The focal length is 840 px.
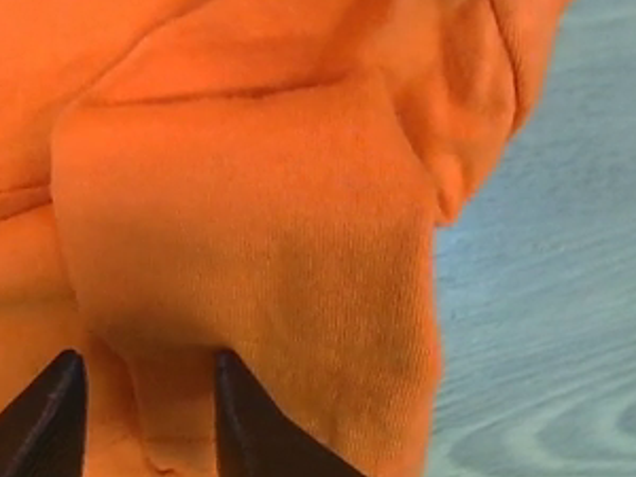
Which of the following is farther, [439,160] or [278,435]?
[439,160]

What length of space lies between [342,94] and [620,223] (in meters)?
0.082

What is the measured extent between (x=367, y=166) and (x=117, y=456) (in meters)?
0.077

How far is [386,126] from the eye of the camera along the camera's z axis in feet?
0.445

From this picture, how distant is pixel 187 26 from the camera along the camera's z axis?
5.51 inches

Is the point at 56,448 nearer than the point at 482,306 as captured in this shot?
Yes

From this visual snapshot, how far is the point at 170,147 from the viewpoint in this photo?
132 mm

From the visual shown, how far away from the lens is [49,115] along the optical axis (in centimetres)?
14.2

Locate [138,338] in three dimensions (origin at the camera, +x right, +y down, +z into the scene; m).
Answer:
(-0.032, 0.018, 0.145)

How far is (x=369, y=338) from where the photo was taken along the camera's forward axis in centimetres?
14.5

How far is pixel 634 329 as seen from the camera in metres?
0.199

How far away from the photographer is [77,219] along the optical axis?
0.428 feet

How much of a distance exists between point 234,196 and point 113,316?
31 millimetres

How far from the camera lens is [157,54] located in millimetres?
141

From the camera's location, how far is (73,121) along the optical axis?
0.132 meters

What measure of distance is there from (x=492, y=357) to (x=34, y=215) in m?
0.104

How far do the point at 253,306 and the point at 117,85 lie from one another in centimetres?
4.4

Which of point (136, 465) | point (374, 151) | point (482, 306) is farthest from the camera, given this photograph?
point (482, 306)

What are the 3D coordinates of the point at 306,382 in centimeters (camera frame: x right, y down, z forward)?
(-0.2, 2.6, 15.0)

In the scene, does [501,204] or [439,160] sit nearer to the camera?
[439,160]

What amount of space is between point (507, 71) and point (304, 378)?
0.062 metres

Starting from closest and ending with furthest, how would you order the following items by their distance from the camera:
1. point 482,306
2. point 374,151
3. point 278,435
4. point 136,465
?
point 278,435, point 374,151, point 136,465, point 482,306

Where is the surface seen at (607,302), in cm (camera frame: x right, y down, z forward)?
(6.2, 1.4, 19.4)
